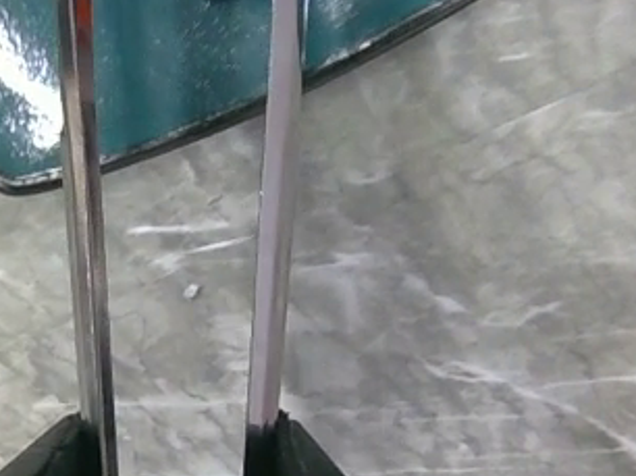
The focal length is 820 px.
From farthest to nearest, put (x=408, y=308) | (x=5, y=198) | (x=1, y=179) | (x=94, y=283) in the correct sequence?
(x=408, y=308)
(x=5, y=198)
(x=1, y=179)
(x=94, y=283)

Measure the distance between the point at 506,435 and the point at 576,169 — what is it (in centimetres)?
8.0

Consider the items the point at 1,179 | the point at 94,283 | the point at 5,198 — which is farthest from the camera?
the point at 5,198

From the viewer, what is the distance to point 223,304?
0.212m

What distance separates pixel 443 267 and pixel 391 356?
0.029 metres

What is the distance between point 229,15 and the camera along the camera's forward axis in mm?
165

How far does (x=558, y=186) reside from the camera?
0.204m

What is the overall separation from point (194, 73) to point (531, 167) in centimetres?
8.3

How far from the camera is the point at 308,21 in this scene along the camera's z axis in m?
0.164

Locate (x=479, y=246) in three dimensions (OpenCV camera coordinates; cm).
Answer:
(3.9, 0.3, 20.9)

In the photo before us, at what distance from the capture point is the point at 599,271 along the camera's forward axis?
215mm

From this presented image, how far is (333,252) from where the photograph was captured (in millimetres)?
208

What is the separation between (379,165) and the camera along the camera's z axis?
7.82 inches

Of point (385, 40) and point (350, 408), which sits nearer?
point (385, 40)

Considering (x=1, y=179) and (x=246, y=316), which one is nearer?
(x=1, y=179)

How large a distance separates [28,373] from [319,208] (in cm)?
9.3

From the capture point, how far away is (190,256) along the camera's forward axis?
205mm

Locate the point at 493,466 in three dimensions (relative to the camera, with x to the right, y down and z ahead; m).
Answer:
(0.051, 0.067, 0.242)

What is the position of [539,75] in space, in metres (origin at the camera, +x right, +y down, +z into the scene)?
(0.048, -0.035, 0.192)

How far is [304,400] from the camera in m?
0.227

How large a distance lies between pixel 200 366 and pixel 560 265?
0.096m

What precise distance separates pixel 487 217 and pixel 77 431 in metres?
0.117

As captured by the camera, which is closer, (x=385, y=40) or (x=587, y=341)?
(x=385, y=40)
